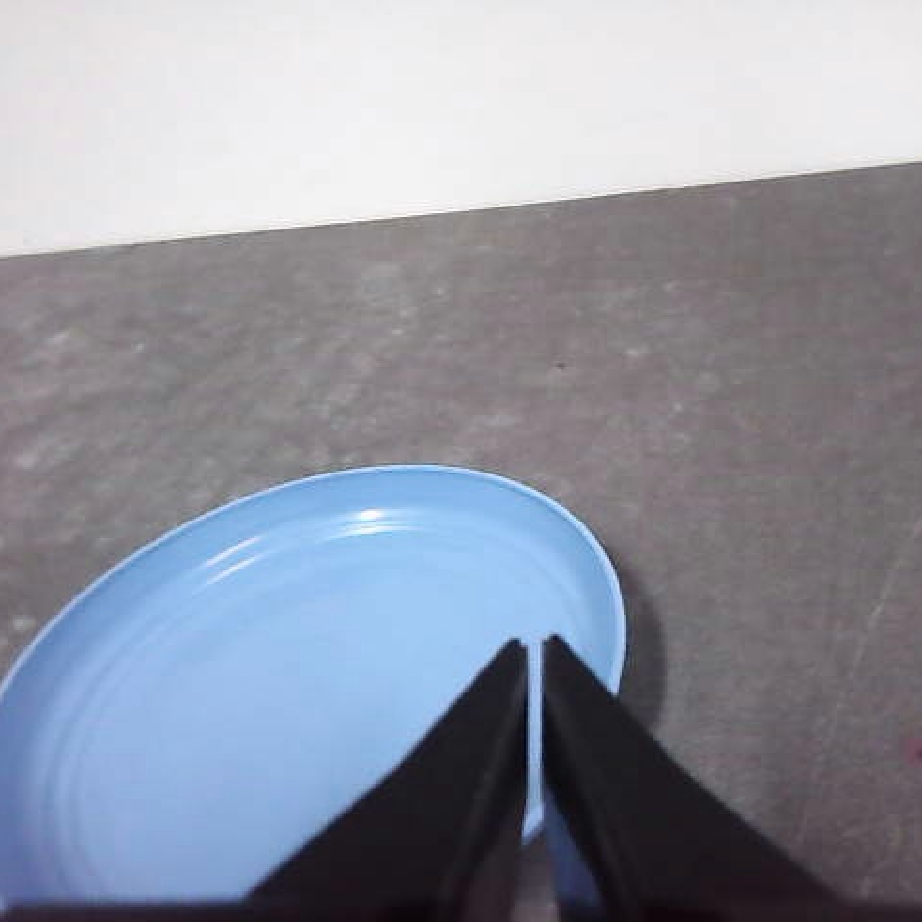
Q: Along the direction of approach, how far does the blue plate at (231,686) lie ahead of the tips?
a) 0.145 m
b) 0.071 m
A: a)
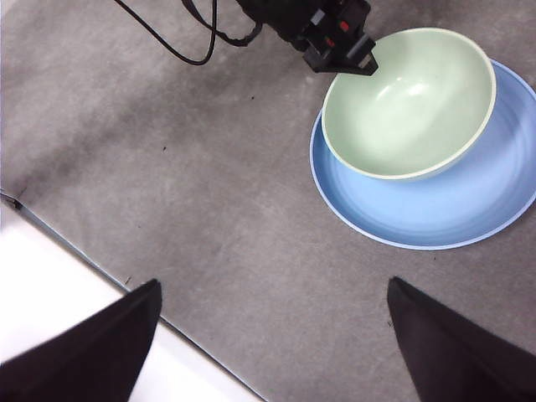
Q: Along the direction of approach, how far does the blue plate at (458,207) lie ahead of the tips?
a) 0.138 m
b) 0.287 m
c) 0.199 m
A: c)
